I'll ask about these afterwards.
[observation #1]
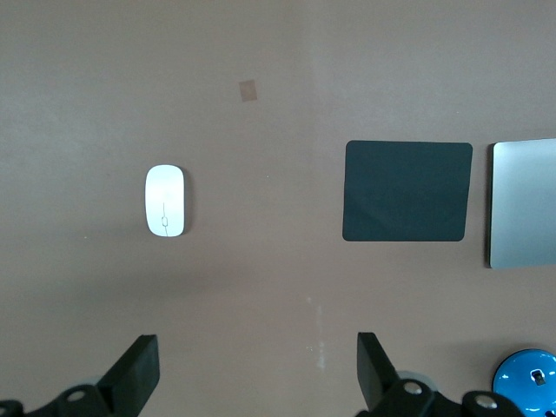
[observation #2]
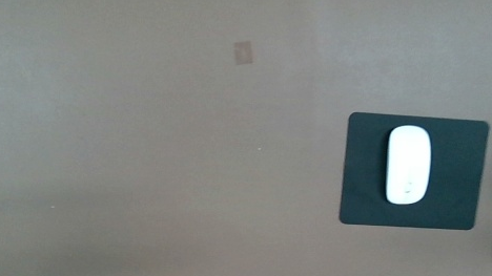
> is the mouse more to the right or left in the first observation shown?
left
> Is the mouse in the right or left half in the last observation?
right
